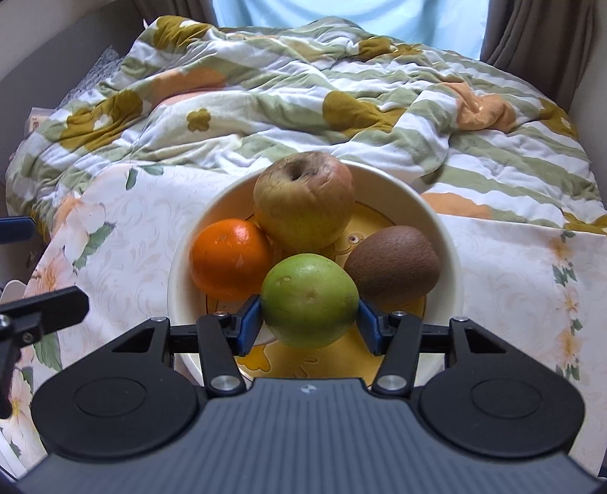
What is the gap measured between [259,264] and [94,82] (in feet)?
4.077

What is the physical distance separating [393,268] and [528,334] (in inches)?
5.48

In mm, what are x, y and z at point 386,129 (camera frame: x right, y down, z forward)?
(153, -200, 505)

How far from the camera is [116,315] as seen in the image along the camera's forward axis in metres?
0.201

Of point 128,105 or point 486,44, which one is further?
point 486,44

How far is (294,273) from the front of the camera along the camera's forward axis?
0.399 ft

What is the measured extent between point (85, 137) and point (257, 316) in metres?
0.930

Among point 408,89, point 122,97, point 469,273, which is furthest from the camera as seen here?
point 122,97

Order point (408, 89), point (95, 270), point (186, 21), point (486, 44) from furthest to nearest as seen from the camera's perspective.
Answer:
point (486, 44) > point (186, 21) > point (408, 89) > point (95, 270)

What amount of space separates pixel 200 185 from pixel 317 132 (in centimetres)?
37.3

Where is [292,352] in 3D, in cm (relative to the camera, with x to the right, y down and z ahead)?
(-1.0, 7.8, 17.6)

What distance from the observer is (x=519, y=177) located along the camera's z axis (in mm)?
483

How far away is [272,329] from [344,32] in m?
1.053

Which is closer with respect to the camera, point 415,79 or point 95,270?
point 95,270

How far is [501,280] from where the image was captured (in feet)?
0.632

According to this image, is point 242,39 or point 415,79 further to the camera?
point 242,39

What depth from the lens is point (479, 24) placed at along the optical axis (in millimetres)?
824

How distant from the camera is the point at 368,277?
166 mm

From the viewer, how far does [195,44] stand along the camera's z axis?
0.699 m

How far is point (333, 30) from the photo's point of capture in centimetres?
84.0

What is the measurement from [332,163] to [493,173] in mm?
519

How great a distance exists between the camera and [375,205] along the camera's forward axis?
22.6 centimetres

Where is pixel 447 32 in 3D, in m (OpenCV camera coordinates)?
(0.638, -0.911, 0.922)
